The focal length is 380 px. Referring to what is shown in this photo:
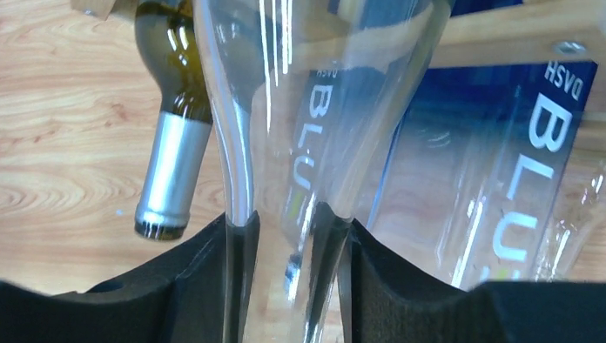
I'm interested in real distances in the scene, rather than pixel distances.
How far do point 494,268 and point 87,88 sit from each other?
424mm

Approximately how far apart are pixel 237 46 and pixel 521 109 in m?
0.113

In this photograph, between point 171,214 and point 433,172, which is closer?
point 433,172

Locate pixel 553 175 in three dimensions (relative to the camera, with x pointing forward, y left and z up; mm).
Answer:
(165, -111, -2)

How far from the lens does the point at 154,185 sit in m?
0.201

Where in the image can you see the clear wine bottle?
(285, 121)

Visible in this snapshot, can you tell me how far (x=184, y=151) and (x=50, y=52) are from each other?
33.4 cm

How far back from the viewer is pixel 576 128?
0.167 metres

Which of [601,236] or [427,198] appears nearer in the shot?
[427,198]

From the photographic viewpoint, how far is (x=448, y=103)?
0.549 ft

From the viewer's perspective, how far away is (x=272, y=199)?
0.381ft

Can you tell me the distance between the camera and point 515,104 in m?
0.147

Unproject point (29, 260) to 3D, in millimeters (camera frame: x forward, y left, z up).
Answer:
(424, 314, -102)

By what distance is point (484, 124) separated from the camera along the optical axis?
0.155 meters

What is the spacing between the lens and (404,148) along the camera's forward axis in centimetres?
18.2

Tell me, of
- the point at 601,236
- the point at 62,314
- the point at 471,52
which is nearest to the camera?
the point at 62,314

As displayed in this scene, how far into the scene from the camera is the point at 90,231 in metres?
0.404

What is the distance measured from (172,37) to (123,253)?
0.288 meters
